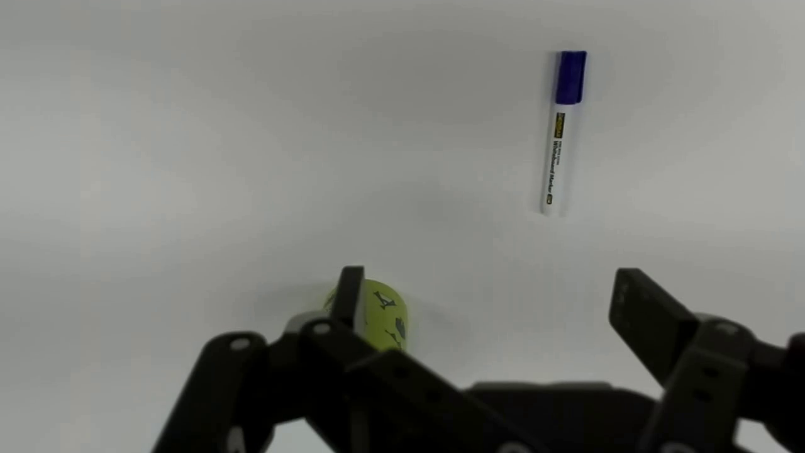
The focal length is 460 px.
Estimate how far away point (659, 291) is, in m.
0.14
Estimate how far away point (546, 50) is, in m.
0.35
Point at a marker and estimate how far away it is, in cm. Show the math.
Location: (571, 58)
Endpoints: (549, 215), (575, 51)
Size in the image = √((575 − 549)² + (215 − 51)²) = 166 px
Real size ≈ 13.4 cm
Distance = focal length × real size ÷ size in the image = 460 × 13.4 ÷ 166 = 37.1 cm
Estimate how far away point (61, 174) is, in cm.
40.5
